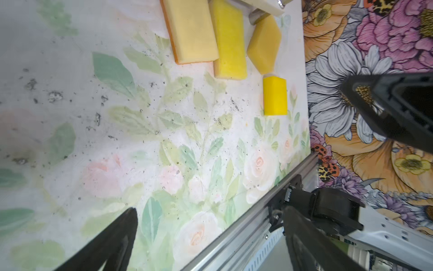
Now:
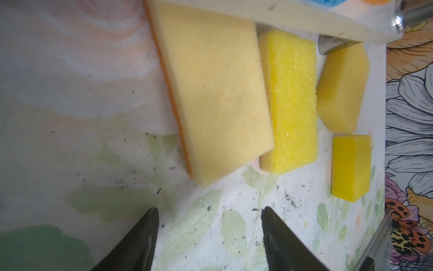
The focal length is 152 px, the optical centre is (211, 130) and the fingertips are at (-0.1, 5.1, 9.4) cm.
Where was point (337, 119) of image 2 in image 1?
[260, 61]
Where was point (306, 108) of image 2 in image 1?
[238, 46]
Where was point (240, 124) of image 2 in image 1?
[200, 37]
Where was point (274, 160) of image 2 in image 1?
[220, 66]
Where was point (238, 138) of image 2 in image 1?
[199, 44]
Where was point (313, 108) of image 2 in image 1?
[243, 48]
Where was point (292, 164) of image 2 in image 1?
[230, 73]
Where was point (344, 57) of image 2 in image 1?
[262, 24]
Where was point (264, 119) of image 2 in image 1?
[213, 40]
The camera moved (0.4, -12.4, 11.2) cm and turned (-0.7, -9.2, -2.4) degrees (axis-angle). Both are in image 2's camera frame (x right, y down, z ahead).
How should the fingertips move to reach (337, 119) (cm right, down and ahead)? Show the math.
Match in image 1: (260, 61)
Lens distortion: small, but non-square pixels can throw off triangulation
Estimated depth ≈ 19.6 cm
Right of the camera = (x - centre x) * depth / focal length = (337 - 211) * 19.6 / 152 = 16.2 cm
Down from the camera = (y - centre y) * depth / focal length = (119 - 130) * 19.6 / 152 = -1.4 cm
Offset = (right, down, depth) - fingertips = (16.2, -1.4, 19.6) - (-0.1, 5.1, 9.4) = (16.3, -6.5, 10.2) cm
If I closed now, would that point be between the fingertips? no
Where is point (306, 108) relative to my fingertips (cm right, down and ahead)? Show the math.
Match in image 1: (238, 46)
Lens distortion: small, but non-square pixels can throw off triangulation
Estimated depth ≈ 15.1 cm
Right of the camera ≈ 9.5 cm
Down from the camera ≈ -2.0 cm
Offset = (right, down, depth) - fingertips = (9.5, -2.0, 15.1) - (-0.1, 5.1, 9.4) = (9.6, -7.1, 5.7) cm
If I closed now, would that point be between the fingertips? no
